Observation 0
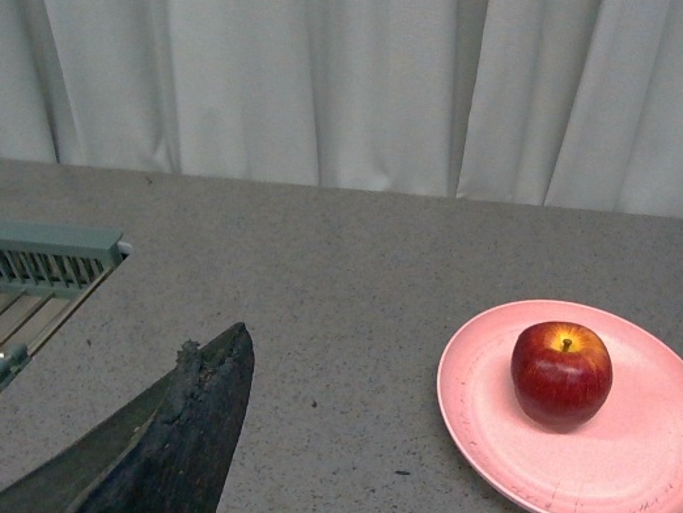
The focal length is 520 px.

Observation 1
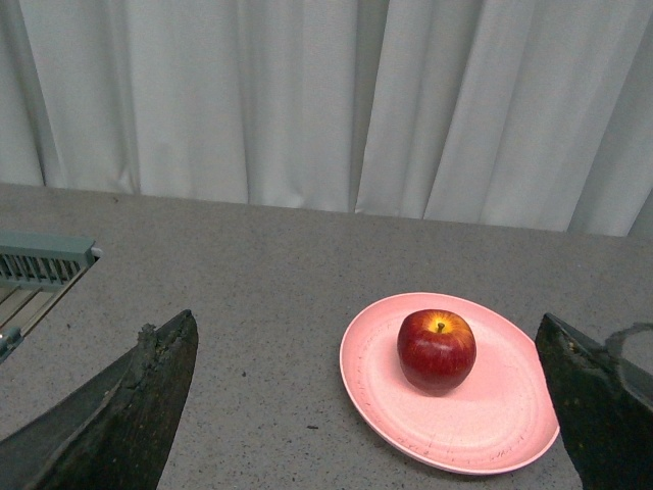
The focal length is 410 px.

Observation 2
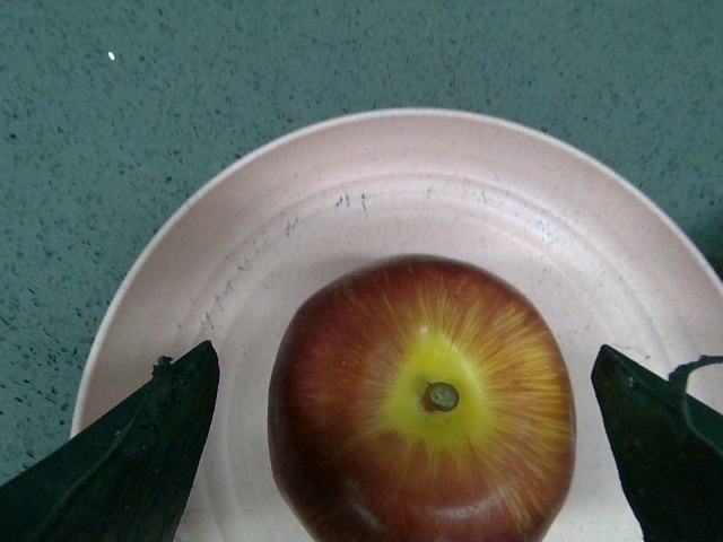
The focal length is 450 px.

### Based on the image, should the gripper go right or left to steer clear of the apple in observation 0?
left

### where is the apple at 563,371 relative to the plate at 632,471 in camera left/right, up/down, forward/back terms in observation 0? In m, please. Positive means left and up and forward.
+0.056, +0.079, -0.010

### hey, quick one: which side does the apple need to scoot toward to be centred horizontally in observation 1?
left

